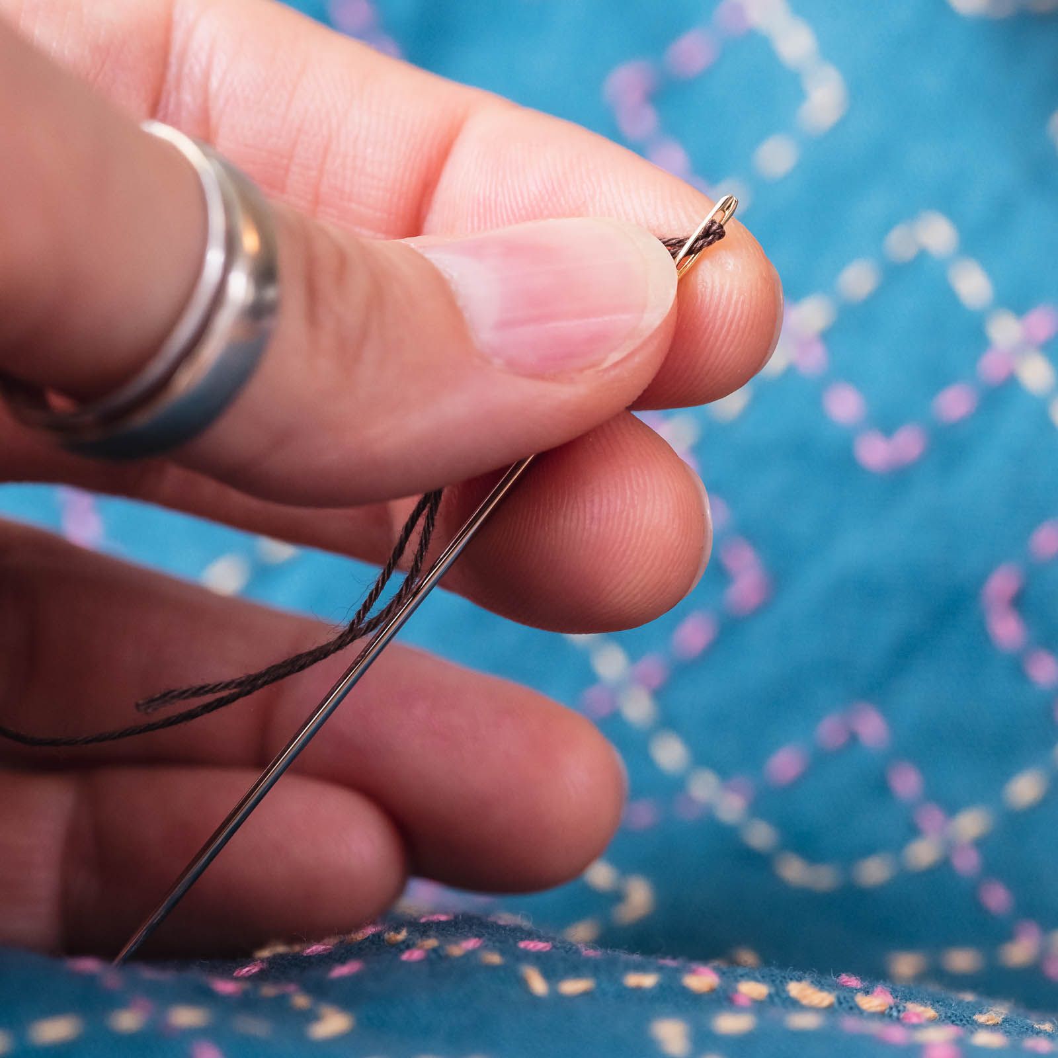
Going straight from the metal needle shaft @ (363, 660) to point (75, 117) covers 40 millimetres.
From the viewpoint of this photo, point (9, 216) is 79 millimetres away.
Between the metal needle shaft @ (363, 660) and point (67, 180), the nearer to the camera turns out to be point (67, 180).
